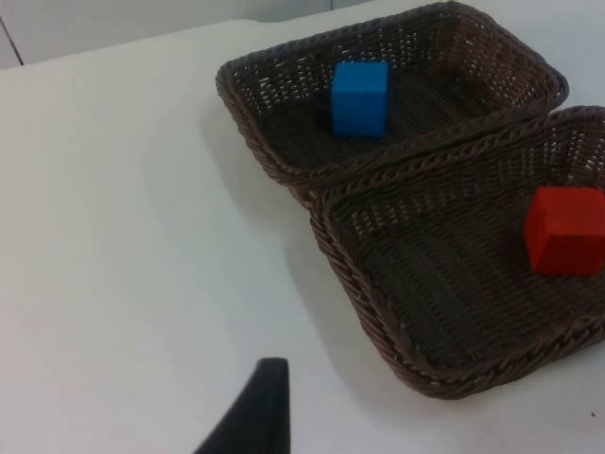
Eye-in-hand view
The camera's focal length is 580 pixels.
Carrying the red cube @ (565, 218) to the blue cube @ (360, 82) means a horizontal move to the left in the frame.
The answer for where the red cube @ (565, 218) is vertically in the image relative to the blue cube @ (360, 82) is down.
